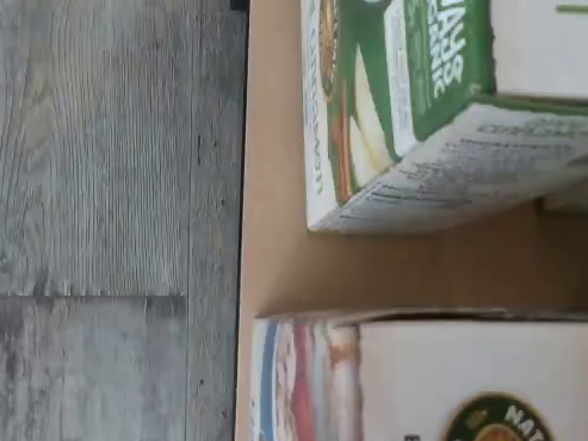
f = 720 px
What distance separates the tan shelf board @ <274, 223> from point <305, 28> (m)? -> Point <305, 28> lies at a distance from the tan shelf board @ <274, 223> of about 0.087 meters.
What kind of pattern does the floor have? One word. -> woodgrain
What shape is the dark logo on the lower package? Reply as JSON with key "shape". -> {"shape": "round"}
Please tell me the depth of point <305, 28> as seen from the camera. (in m) -> Relative to the camera, point <305, 28> sits at a depth of 0.310 meters.
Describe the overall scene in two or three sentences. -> Two printed cartons sit on a tan surface on the right, seen from above at an angle. The upper one is green and white, and the lower one has a pale face with a dark round logo. Grey wood-look flooring fills the left side.
Tell me the distance from the viewpoint to the tan shelf board @ <274, 223>. (in m) -> The tan shelf board @ <274, 223> is at a depth of 0.328 meters.
